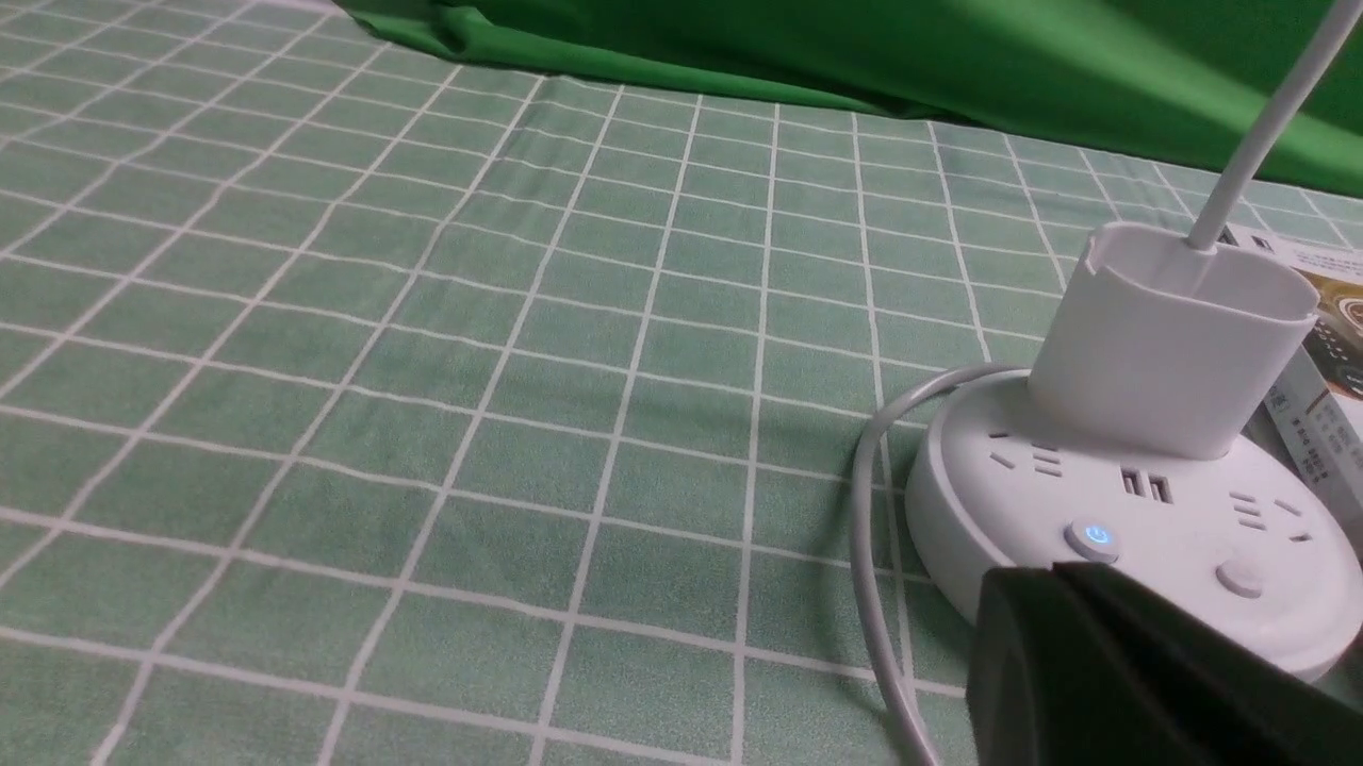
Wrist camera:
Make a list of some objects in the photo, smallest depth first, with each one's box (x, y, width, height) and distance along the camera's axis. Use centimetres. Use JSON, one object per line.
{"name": "white round power strip", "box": [905, 371, 458, 310], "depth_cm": 29.2}
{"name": "white power adapter", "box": [851, 0, 512, 765], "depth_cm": 32.2}
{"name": "green cloth", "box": [339, 0, 1024, 197], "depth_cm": 62.1}

